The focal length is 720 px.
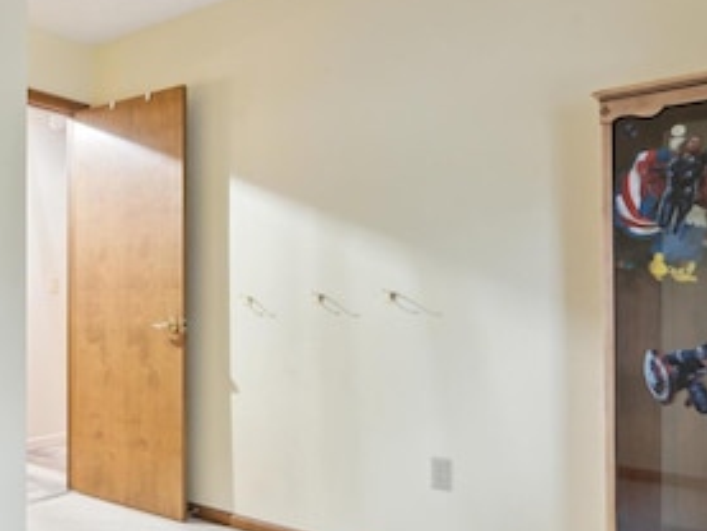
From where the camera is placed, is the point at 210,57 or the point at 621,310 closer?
the point at 621,310

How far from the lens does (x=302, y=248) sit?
124 inches

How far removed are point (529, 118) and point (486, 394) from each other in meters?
0.97

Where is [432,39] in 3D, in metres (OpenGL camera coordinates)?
(0.26, 0.85, -2.88)

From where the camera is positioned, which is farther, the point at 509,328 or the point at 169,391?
the point at 169,391

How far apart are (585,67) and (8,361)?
2.24m

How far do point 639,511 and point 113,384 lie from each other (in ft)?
7.74

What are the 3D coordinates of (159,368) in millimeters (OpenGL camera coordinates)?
(-952, -508, -3399)

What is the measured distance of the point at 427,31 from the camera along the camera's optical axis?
2.89m

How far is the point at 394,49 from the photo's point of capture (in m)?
2.96

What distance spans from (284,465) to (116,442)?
975 mm

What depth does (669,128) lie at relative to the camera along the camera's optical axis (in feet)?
7.59

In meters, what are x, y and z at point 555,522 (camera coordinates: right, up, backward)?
(0.63, -0.86, -2.61)

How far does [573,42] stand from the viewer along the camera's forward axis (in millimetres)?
2640

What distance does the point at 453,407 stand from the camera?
9.16 ft

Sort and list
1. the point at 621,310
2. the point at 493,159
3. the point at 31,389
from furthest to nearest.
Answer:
the point at 31,389 → the point at 493,159 → the point at 621,310

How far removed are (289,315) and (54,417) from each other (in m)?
2.81

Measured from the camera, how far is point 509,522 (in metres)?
2.67

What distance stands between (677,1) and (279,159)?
59.2 inches

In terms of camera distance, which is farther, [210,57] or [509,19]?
[210,57]

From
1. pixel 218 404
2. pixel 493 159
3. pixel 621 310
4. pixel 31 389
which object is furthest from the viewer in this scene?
pixel 31 389

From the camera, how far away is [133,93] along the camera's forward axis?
12.0ft

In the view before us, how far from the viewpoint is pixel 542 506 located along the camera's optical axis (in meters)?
2.63
